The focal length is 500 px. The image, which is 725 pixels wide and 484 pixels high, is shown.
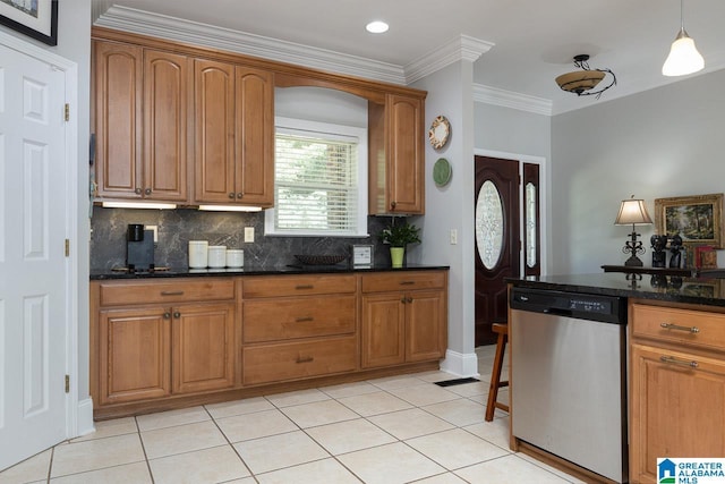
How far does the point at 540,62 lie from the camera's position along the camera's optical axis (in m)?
4.57

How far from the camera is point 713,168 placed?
4.38m

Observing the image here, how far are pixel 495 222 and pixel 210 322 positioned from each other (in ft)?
10.9

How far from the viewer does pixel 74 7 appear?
2756 millimetres

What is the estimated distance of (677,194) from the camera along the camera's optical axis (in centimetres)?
463

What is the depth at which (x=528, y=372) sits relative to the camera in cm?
248

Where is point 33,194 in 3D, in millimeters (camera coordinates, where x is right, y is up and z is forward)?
(-1699, 246, 2561)

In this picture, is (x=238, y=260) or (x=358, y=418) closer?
(x=358, y=418)

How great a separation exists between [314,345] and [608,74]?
12.6 ft

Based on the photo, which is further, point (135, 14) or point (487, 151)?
point (487, 151)

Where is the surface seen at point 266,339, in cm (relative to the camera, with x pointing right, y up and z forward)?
(-68, -69, 351)

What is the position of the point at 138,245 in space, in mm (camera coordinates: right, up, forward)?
(-1596, -24, 3537)

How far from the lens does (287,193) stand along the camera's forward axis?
4312mm

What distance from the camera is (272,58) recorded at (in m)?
4.12

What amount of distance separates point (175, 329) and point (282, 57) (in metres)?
2.38

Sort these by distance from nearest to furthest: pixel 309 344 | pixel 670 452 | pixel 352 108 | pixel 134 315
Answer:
pixel 670 452
pixel 134 315
pixel 309 344
pixel 352 108

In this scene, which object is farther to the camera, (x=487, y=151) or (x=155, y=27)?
(x=487, y=151)

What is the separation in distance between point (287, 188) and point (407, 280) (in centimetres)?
131

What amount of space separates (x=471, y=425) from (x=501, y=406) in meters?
0.21

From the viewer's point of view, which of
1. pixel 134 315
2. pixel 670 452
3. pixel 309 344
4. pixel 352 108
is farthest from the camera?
pixel 352 108

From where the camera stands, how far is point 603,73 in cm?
378

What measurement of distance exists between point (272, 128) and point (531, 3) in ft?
6.77

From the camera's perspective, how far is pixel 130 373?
3064 millimetres
